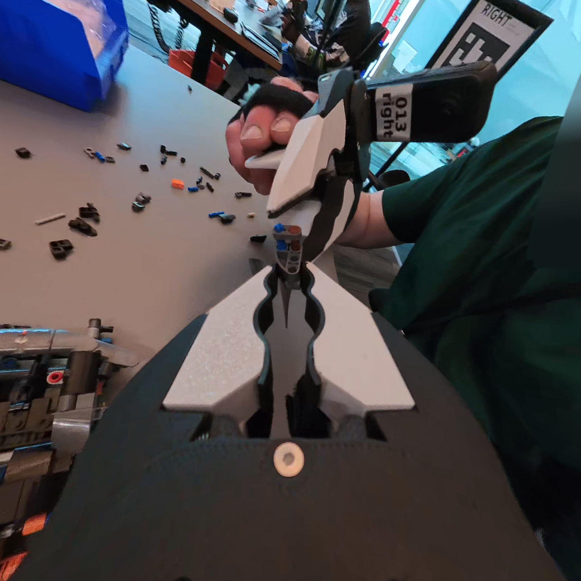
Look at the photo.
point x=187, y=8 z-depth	114.5 centimeters
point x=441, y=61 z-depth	81.6 centimeters
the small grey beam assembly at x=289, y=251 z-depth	13.2 centimeters
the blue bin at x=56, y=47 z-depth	26.9 centimeters
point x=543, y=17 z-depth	63.2 centimeters
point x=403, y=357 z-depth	7.6 centimeters
